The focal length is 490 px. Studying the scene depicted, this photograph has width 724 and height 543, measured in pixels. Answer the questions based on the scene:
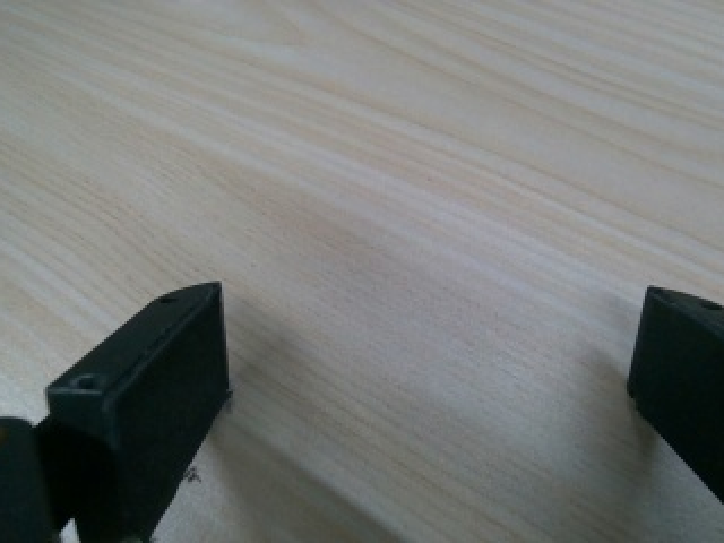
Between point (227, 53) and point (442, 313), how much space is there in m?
0.11

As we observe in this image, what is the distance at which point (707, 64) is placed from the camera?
0.493ft

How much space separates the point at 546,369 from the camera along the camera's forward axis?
10.6 cm

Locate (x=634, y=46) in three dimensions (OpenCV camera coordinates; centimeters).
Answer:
(8.8, -7.3, 15.5)

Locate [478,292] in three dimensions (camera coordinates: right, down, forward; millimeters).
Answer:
(27, 5, 115)

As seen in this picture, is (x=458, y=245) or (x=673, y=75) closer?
(x=458, y=245)

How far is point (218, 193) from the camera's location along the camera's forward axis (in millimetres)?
129

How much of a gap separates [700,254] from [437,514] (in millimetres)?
90

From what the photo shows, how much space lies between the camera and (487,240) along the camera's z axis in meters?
0.12

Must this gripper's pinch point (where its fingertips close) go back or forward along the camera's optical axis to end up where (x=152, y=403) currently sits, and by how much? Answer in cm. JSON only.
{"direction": "back", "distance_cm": 5.1}

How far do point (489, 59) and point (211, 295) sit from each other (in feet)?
0.39

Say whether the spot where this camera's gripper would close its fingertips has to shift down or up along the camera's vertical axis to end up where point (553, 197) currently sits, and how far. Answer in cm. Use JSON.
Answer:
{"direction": "up", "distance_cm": 2.6}

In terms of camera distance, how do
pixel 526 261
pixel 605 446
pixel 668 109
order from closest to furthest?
pixel 605 446, pixel 526 261, pixel 668 109

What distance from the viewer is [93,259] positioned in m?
0.12

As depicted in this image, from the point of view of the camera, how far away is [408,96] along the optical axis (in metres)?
0.14

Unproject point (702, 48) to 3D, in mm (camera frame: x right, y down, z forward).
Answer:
(110, -72, 154)

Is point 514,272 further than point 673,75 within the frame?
No

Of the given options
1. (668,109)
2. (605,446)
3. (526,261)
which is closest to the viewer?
(605,446)

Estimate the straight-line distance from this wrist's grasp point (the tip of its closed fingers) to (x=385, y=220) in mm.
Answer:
24

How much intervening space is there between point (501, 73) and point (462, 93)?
0.02 meters

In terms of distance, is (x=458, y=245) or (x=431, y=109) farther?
(x=431, y=109)

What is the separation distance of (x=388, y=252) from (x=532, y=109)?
0.212 feet

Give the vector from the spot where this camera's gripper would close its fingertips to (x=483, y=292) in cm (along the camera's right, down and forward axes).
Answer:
(1.6, -0.1, 0.3)

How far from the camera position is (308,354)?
0.355ft

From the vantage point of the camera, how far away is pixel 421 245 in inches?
4.74

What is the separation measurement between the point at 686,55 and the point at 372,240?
0.12 m

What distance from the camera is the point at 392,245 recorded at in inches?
4.74
